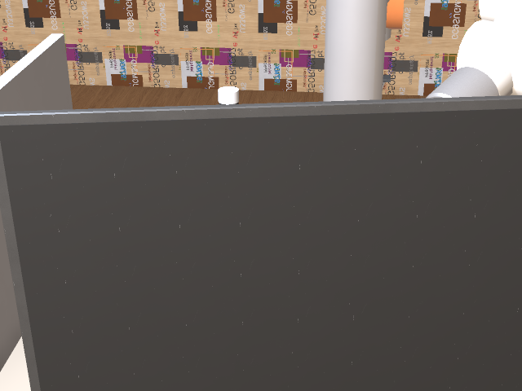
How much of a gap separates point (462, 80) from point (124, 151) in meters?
0.464

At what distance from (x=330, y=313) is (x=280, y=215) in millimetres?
113

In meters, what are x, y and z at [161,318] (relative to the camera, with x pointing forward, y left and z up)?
(0.747, 0.089, -0.110)

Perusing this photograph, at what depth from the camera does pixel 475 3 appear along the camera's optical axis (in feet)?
11.992

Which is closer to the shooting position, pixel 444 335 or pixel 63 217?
pixel 63 217

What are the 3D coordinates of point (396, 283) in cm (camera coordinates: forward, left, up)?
(74.7, -12.2, -7.9)

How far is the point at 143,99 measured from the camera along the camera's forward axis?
12.661 feet

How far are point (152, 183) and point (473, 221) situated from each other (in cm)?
27.9

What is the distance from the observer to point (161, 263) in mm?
722

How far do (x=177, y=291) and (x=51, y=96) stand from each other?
2.032 ft

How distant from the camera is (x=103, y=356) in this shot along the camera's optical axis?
76.2 centimetres

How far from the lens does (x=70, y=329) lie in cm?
74.7

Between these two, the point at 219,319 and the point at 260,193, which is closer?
the point at 260,193

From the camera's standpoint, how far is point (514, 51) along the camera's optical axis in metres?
0.987

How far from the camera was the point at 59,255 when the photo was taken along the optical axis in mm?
712

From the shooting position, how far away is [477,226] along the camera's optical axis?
72.6cm

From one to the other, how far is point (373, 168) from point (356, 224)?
0.054m

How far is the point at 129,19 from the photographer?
3.886 metres

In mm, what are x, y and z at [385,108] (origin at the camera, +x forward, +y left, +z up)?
(672, -101, 70)

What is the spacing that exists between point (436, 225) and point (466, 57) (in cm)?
37.7
